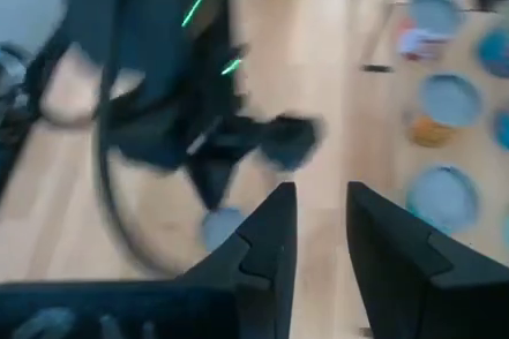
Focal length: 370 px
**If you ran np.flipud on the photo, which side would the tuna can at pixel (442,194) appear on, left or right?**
Right.

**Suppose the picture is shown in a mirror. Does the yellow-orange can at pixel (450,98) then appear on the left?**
Yes.

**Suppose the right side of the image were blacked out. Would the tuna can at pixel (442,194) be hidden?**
Yes.

